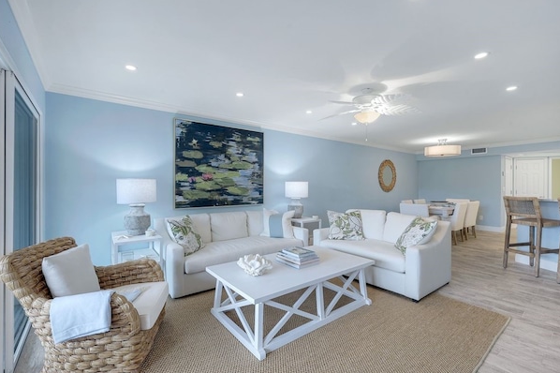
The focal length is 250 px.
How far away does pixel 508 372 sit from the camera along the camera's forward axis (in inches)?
64.6

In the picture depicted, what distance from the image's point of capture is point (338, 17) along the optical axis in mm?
1735

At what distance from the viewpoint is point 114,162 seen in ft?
10.2

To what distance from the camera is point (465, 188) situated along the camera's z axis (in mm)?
7417

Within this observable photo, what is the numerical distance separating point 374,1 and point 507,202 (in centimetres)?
371

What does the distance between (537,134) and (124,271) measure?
7840 mm

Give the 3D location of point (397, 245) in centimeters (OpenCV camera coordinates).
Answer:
(135, 68, 294)

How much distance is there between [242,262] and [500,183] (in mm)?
7688

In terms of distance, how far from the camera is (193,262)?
2.65 meters

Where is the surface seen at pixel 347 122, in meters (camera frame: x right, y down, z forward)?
(1.19, -1.13, 4.50)

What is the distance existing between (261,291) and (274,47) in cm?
192

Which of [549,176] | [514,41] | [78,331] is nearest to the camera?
[78,331]

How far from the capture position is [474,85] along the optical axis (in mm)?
2908

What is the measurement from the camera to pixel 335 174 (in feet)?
19.1

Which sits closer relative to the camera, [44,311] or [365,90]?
[44,311]

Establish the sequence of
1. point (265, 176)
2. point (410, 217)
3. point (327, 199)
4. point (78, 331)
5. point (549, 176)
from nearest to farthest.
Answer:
point (78, 331), point (410, 217), point (265, 176), point (327, 199), point (549, 176)

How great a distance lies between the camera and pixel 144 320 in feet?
5.07

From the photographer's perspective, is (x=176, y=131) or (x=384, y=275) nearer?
(x=384, y=275)

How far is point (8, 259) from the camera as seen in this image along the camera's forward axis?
4.37 feet

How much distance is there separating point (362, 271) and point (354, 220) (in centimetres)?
112

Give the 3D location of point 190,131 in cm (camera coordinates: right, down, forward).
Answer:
(-132, -80, 368)

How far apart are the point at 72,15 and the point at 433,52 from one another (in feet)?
8.99

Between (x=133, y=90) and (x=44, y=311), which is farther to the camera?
(x=133, y=90)
